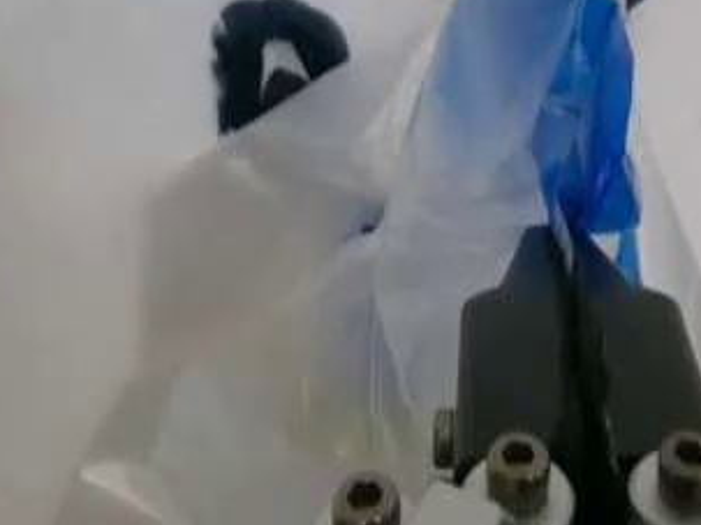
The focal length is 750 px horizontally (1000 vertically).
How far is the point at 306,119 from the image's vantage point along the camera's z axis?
1.040 ft

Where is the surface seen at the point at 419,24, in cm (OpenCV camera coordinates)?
(3.2, -7.8, 32.7)

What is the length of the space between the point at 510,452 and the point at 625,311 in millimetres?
32

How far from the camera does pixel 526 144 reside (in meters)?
0.132

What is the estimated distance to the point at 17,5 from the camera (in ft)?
0.935

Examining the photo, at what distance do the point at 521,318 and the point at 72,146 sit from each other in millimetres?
242

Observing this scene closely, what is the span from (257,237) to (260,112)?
45 millimetres

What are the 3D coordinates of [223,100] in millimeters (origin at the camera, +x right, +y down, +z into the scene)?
(-49, -49, 318)

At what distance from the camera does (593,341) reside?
0.103 m

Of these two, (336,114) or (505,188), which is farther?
(336,114)

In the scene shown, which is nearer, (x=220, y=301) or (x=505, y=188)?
(x=505, y=188)

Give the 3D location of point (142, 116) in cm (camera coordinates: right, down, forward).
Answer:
(-7.8, -4.2, 31.3)

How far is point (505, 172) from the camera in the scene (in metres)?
0.134

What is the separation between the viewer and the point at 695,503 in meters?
0.077

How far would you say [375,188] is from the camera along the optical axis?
1.025 ft

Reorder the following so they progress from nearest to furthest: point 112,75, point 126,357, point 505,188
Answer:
point 505,188 → point 112,75 → point 126,357

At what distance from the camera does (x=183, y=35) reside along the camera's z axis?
0.304m

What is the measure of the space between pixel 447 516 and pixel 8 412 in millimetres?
312

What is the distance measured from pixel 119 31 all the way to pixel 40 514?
6.97 inches

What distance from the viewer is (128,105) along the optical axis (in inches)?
12.20

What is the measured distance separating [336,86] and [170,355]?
11.9 centimetres

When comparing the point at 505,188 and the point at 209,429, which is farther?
the point at 209,429

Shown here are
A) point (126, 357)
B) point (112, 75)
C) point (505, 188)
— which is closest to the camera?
point (505, 188)
